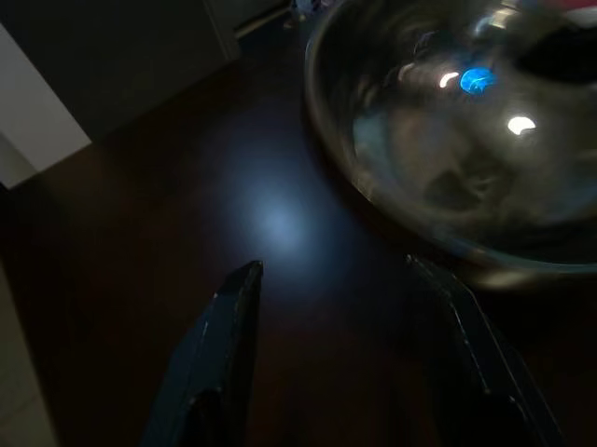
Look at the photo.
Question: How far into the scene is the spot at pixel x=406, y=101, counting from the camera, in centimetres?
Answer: 19.7 cm

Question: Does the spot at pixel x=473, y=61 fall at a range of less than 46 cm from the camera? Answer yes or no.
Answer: yes

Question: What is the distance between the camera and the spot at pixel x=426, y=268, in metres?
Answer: 0.095 m

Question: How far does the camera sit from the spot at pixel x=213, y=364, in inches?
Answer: 2.7 in

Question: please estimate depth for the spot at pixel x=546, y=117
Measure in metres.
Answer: 0.197 m

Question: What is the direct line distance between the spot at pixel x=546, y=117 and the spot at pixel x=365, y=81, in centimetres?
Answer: 9.8 cm

